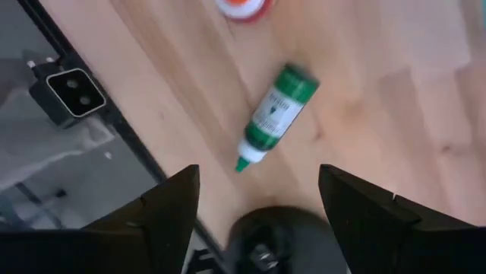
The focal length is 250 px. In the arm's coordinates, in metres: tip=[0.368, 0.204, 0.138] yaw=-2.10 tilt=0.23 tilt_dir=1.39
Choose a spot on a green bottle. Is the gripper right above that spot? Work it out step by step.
Green bottle: at (296, 84)
Going straight down, the gripper lands at: (282, 103)
Offset right in the image ≈ 0.010 m
Offset up in the image ≈ 0.016 m
Image right, in the arm's axes = (cos(yaw), sin(yaw)) = (cos(-2.10), sin(-2.10)) = (-0.505, -0.863)
Image up, in the arm's axes = (-sin(yaw), cos(yaw)) = (0.863, -0.505)
Move = offset right · image right + offset up · image up = 0.010 · (-0.505, -0.863) + 0.016 · (0.863, -0.505) = (0.009, -0.017) m
New position = tip + move = (0.368, 0.204) + (0.009, -0.017) = (0.377, 0.187) m
Length of the move = √(0.009² + (-0.017)²) = 0.019 m
Lined up (within 0.02 m)? 0.019 < 0.02, so yes
